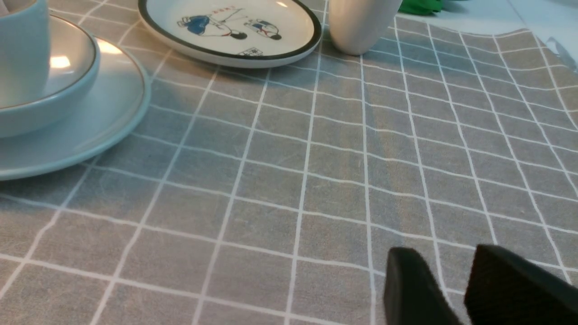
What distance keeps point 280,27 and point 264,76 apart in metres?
0.099

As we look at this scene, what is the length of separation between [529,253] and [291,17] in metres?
0.348

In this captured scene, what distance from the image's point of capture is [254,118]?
35.2 cm

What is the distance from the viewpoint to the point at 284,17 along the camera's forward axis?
0.483 m

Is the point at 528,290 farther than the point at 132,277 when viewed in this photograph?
No

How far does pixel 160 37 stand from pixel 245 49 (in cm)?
8.4

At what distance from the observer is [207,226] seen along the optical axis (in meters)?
0.261

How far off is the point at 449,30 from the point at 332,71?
25.4 centimetres

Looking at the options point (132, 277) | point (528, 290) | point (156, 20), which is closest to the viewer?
point (528, 290)

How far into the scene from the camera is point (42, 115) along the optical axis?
242mm

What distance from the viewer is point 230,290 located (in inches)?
9.19

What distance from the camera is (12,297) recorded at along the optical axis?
206mm

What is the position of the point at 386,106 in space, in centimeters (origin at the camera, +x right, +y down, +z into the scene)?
(9.0, -6.4, 41.1)

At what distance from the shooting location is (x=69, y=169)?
10.67 inches

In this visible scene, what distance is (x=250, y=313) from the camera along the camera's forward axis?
0.743 ft

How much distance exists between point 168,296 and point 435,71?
397 mm

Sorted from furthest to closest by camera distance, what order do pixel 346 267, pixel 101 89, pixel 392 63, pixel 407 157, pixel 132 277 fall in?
pixel 392 63, pixel 407 157, pixel 101 89, pixel 346 267, pixel 132 277

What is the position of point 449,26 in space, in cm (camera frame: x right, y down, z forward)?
(22.2, -20.9, 59.9)

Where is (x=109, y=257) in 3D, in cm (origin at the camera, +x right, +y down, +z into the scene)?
(-10.6, 4.9, 23.3)

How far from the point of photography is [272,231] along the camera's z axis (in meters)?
0.269

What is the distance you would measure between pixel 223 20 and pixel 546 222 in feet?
1.227

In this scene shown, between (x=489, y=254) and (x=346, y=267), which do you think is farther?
(x=346, y=267)

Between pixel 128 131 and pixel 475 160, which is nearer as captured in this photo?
pixel 128 131
